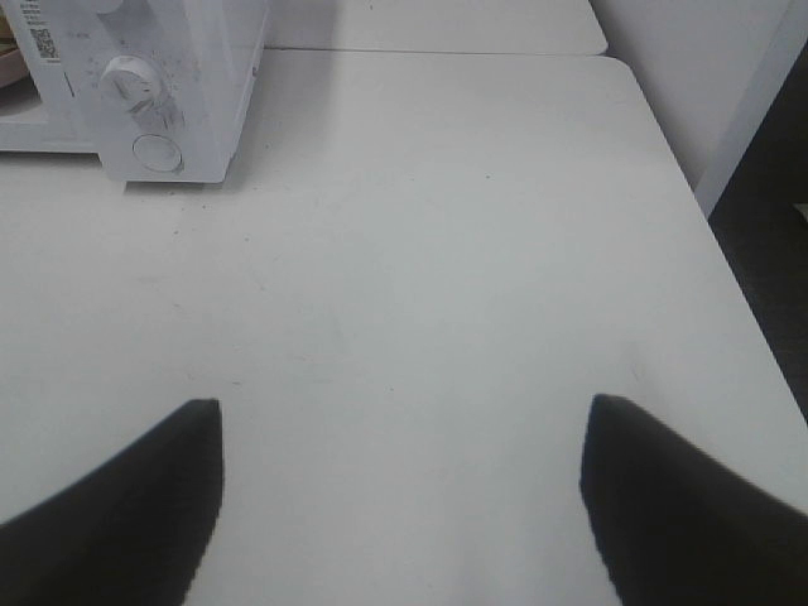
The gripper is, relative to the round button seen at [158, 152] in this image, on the right.
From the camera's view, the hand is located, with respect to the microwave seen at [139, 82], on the right.
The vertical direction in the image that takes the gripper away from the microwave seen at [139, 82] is down.
